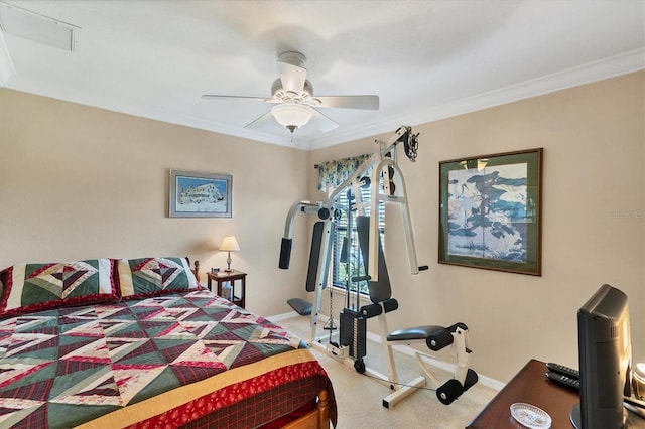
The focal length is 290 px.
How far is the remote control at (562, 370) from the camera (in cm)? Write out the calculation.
Opposite edges: (546, 364), (579, 375)
Real size across the line of sight ≈ 15.0 cm
Apparent size = √((579 − 546)² + (375 − 364)²) = 35 px
Distance from the camera = focal length × real size / apparent size = 290 × 15.0 / 35 = 124.3 cm
